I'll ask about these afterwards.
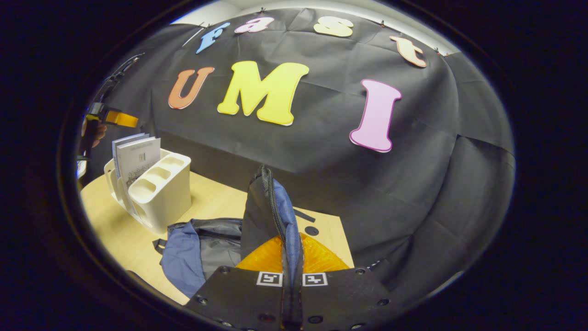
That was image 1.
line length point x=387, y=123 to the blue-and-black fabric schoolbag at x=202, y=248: 28.4 in
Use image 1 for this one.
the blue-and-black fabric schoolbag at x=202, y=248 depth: 11.8 in
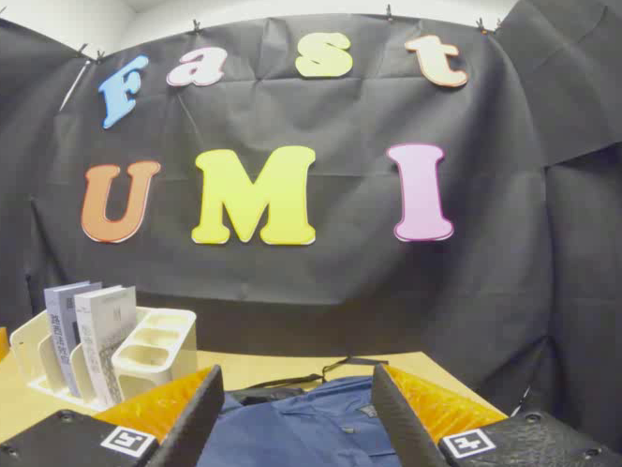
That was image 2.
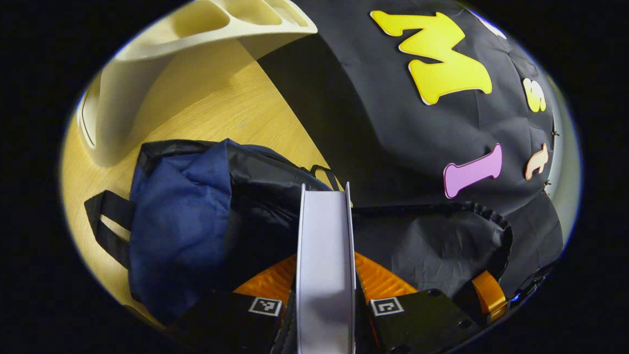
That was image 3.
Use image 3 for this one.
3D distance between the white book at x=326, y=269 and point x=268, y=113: 13.7 in
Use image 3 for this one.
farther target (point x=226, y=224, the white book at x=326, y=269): point x=226, y=224
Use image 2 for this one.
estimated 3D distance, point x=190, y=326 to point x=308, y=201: 19.3 in
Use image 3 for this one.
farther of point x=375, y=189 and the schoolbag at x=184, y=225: point x=375, y=189
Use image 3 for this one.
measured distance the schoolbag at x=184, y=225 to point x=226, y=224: 1.9 in
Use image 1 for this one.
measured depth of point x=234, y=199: 23.3 in
